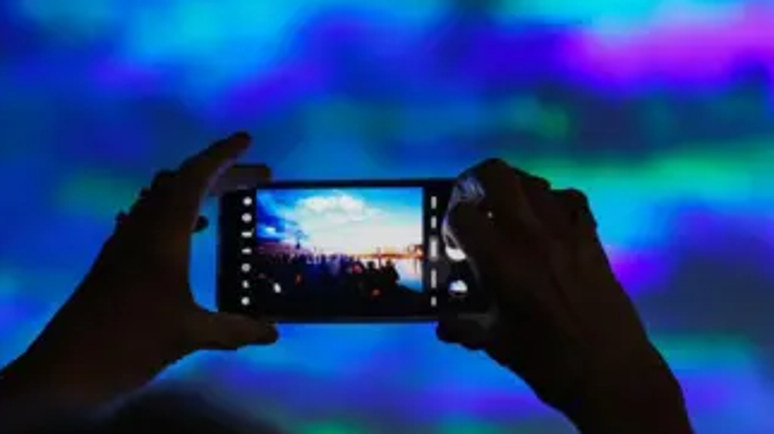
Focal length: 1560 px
Prompt: Set the gripper width for the smartphone at pixel 341,252: how wide is it, in centimetres?
Response: about 8.1 centimetres

Prompt: Find the distance between the smartphone at pixel 341,252 and the camera. (Unit: centimetres)
Response: about 90.3 centimetres

Prompt: What length does the smartphone at pixel 341,252 have, in centimetres?
Response: about 14.3 centimetres

